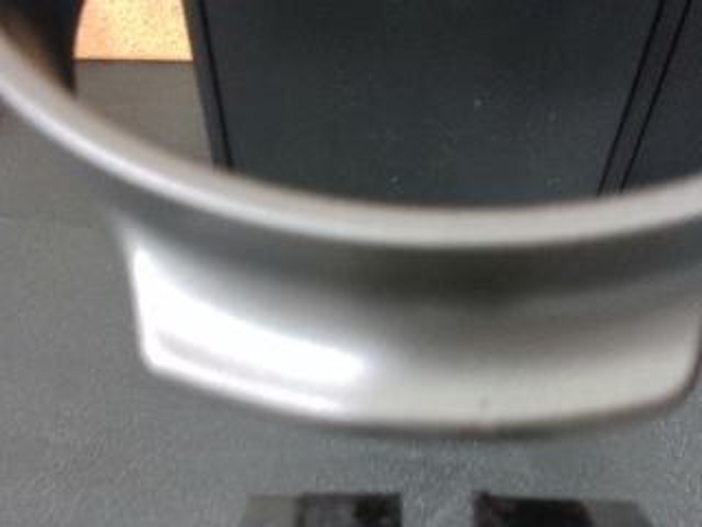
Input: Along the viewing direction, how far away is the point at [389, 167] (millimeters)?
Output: 195 millimeters
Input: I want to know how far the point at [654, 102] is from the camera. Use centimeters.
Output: 17 centimeters
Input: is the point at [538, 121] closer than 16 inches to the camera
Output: yes
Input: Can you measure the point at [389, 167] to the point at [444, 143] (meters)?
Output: 0.02 meters
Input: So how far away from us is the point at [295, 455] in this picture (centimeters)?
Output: 28 centimeters
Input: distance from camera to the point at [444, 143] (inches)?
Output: 7 inches
